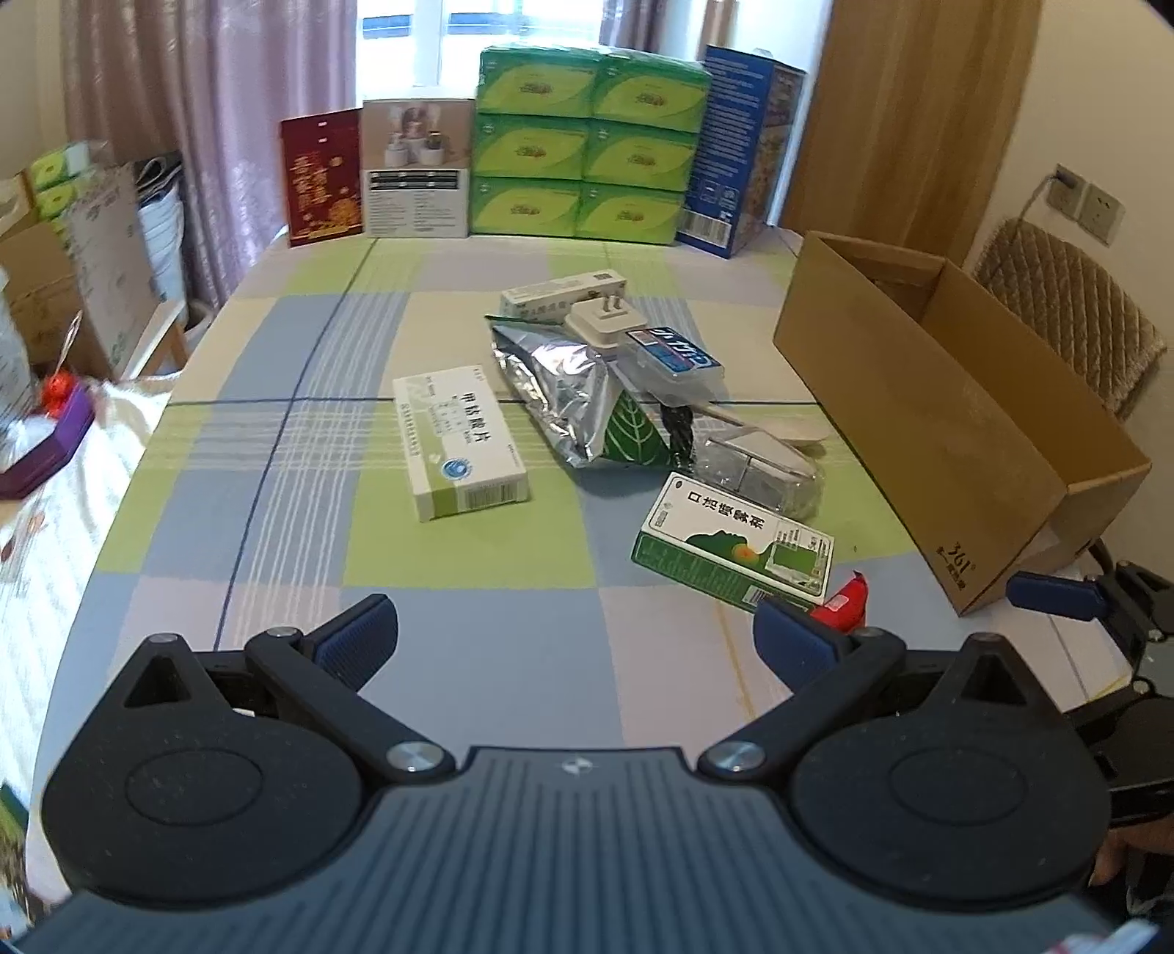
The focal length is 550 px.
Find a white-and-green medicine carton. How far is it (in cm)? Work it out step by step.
Pixel: (467, 465)
Edges: (405, 451), (507, 430)
Span in pixels = √((507 - 405)² + (451 - 430)²) = 104 px
True span ≈ 6.8 cm
Distance = focal length · true span / span in pixels = 550 · 6.8 / 104 = 36.0 cm
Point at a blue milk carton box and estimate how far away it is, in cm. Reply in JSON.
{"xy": [748, 124], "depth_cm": 54.1}
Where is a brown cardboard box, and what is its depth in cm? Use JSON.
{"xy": [992, 452], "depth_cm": 27.6}
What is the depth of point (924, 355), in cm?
32.6
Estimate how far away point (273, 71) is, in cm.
100.9
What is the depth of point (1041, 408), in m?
0.389
